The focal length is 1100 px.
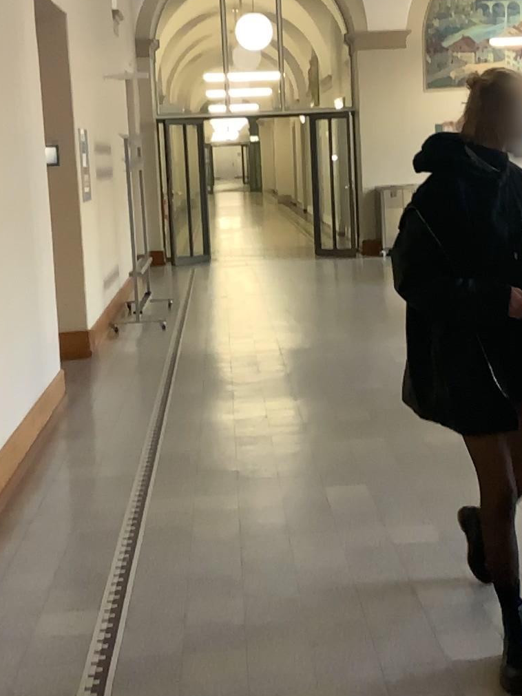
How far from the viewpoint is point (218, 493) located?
4973 millimetres

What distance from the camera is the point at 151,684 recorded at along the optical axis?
10.9 feet

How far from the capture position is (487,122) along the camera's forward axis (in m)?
3.25

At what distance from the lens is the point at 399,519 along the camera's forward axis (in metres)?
4.58

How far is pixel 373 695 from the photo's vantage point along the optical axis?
316 cm

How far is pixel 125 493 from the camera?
16.6 feet
